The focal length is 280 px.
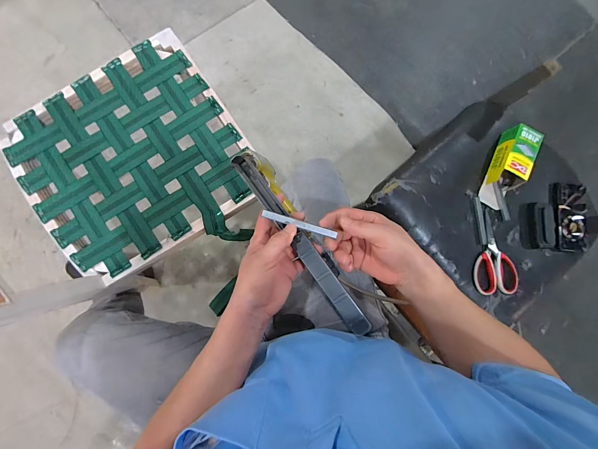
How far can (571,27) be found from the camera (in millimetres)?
1230

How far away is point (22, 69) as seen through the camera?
1.057 meters

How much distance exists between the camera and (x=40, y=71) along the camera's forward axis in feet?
3.497

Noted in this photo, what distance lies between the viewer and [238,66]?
3.622 ft

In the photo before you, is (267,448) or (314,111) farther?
(314,111)

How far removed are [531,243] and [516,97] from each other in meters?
0.338

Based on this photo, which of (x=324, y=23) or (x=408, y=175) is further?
(x=324, y=23)

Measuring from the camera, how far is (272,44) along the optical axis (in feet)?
3.717

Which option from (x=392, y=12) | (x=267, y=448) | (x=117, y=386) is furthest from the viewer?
(x=392, y=12)

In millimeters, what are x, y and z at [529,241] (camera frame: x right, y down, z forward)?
(540, 40, 648)

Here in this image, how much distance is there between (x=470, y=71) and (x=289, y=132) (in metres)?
0.849

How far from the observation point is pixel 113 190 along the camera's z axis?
1.992 feet

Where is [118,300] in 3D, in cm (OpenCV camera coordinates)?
(-43.2, 18.3, 66.3)

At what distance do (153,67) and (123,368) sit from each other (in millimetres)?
641

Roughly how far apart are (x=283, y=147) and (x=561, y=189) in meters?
0.846

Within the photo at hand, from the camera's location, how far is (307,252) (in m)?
0.399

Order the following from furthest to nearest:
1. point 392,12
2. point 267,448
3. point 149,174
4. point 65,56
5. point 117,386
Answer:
point 392,12 → point 65,56 → point 149,174 → point 117,386 → point 267,448

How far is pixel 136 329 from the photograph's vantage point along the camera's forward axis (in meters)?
0.520

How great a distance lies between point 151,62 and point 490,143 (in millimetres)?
829

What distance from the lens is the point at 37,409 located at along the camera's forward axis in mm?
921

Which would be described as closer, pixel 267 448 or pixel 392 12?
pixel 267 448

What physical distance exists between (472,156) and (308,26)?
90.4 cm

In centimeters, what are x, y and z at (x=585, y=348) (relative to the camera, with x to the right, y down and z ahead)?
(114.6, 49.5, 110.6)
